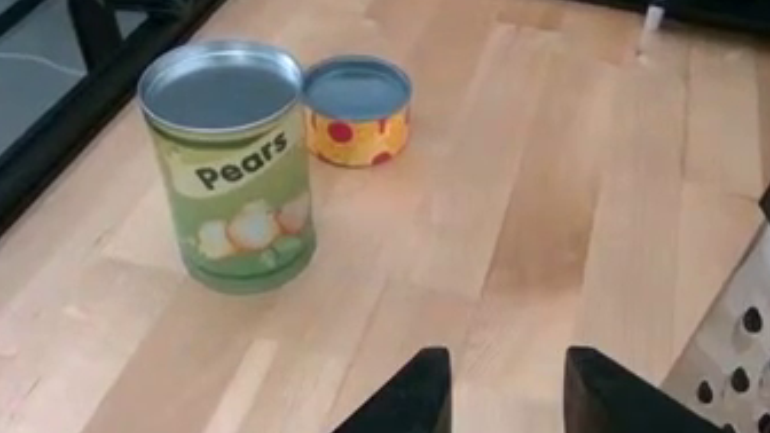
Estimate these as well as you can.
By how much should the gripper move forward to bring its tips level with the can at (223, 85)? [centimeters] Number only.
21.8

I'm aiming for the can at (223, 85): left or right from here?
left

